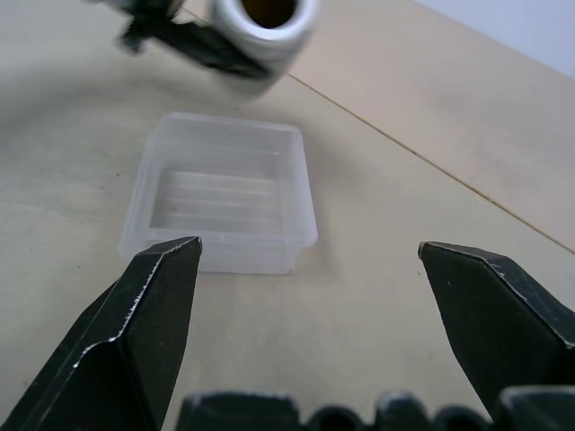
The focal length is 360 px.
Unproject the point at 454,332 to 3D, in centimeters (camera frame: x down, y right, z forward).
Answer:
(2.9, 4.2, 8.6)

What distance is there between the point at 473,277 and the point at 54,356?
0.082 metres

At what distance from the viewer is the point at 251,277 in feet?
0.714

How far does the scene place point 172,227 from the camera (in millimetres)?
228

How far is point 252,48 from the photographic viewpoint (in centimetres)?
20.8

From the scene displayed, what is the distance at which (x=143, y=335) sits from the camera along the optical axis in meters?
0.063

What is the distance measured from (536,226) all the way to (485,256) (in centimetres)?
30.1

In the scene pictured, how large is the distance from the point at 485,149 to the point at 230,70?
0.299m

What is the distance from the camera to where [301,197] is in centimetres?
25.6

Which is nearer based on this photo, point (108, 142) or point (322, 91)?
point (108, 142)

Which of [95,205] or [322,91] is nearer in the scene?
[95,205]

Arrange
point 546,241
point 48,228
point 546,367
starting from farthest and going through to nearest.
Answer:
point 546,241
point 48,228
point 546,367

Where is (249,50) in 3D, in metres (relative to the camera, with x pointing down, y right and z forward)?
(-0.098, -0.019, 0.210)

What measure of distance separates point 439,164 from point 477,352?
0.299m

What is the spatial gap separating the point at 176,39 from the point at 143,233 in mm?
120

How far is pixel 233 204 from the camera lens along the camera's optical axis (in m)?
0.253

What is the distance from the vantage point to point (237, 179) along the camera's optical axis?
10.56 inches

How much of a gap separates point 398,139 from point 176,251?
319 millimetres

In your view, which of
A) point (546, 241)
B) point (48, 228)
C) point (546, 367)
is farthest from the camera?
point (546, 241)

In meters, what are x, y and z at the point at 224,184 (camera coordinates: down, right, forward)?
(-0.022, -0.042, 0.262)

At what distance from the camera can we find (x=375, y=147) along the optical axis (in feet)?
1.104

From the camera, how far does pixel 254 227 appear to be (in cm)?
24.3

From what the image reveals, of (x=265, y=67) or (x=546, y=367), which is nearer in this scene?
(x=546, y=367)
